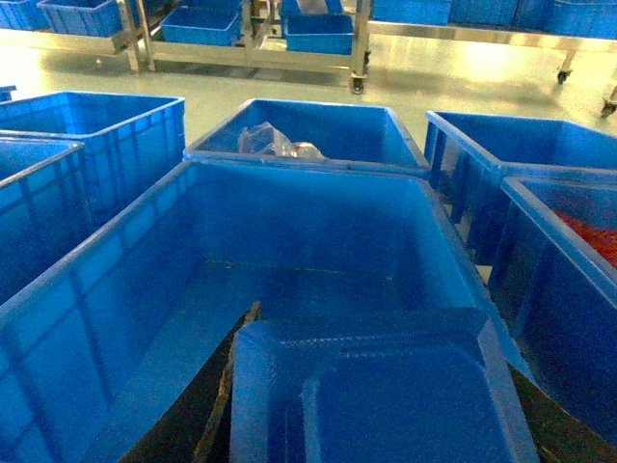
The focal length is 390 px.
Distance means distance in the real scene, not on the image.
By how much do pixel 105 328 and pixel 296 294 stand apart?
248mm

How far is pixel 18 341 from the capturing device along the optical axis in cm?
24.0

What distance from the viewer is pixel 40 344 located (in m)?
0.260

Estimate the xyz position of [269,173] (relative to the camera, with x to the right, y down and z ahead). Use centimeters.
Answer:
(-6.3, -9.1, 51.8)

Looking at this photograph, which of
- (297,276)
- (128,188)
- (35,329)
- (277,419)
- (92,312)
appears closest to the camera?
(277,419)

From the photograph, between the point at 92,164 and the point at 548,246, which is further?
the point at 92,164

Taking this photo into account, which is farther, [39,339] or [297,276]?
[297,276]

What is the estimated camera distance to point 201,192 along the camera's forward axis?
1.731 feet

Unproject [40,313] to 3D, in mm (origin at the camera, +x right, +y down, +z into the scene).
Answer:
(-184, 48, 257)

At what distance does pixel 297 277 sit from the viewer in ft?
1.828

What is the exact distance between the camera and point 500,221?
54.2 cm

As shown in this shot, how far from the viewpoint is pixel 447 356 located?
64 mm

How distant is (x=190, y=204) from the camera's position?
0.508 metres

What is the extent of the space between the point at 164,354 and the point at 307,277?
0.709ft

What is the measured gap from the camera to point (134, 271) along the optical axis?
14.77 inches

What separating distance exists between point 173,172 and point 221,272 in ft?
0.525

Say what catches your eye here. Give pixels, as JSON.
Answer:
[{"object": "empty blue bin", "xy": [126, 290]}]

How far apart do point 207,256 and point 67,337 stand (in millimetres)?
294
